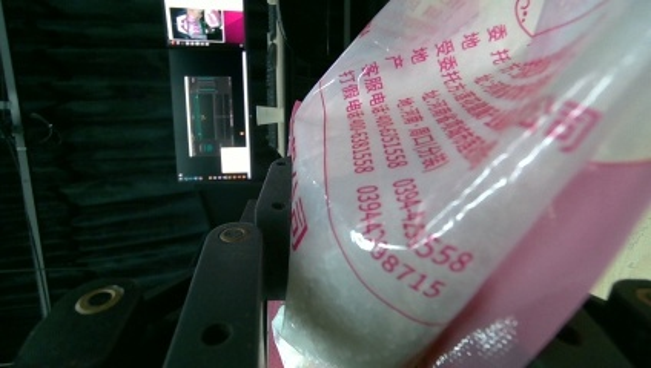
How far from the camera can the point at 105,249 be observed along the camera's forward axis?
2.359 m

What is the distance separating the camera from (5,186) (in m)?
2.211

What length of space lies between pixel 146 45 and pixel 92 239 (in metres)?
1.400

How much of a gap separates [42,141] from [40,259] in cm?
83.5

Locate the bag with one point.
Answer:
[461,154]

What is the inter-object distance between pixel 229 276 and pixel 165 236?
8.530 feet

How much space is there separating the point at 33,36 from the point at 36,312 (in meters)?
1.907

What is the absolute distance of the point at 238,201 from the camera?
215.6 centimetres

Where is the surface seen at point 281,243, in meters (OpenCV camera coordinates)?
(-0.011, 0.015, 0.086)

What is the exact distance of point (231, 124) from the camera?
6.214 ft

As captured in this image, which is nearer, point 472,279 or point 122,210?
point 472,279

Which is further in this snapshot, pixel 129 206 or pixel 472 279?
pixel 129 206

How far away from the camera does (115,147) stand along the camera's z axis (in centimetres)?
224.6

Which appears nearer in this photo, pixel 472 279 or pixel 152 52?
pixel 472 279

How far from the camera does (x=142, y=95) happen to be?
219.8 centimetres

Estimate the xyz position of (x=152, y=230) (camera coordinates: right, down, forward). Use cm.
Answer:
(-123.1, 33.1, 236.4)

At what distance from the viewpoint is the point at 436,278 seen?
6.2 centimetres

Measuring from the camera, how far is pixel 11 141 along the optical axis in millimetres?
2161
